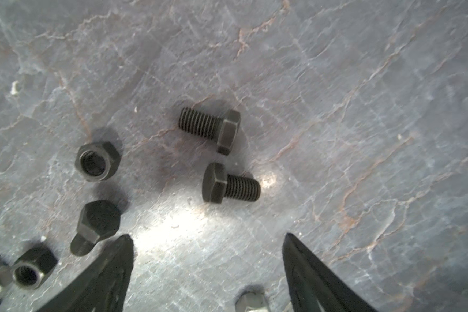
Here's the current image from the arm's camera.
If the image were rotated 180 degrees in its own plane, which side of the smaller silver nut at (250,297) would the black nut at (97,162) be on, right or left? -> right
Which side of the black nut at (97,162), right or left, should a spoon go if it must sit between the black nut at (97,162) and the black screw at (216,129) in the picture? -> right
